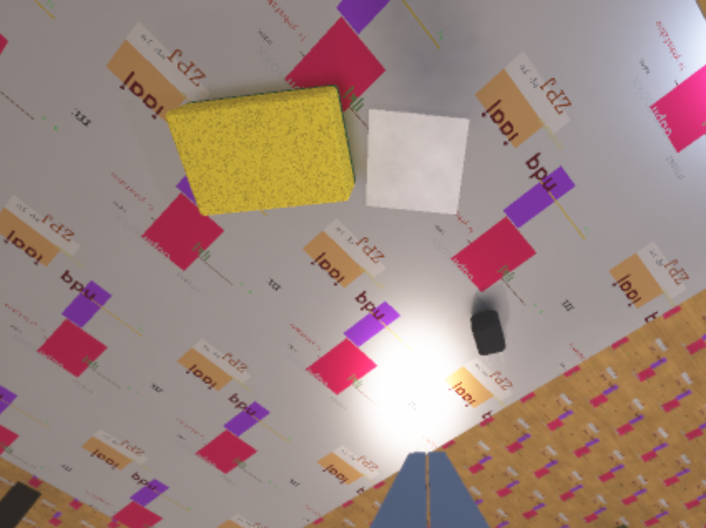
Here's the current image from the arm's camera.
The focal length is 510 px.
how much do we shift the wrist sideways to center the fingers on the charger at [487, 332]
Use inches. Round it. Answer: Probably 2 inches to the right.
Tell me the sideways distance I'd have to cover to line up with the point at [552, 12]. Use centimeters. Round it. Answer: Close to 9 centimeters to the right.
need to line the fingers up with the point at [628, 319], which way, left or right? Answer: Pretty sure it's right.
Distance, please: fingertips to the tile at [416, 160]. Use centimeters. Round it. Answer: That's about 30 centimeters.
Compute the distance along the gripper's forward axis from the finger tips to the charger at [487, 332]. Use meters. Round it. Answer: Roughly 0.27 meters ahead of the tips.
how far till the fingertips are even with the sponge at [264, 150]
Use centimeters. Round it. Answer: 26 centimeters or so.
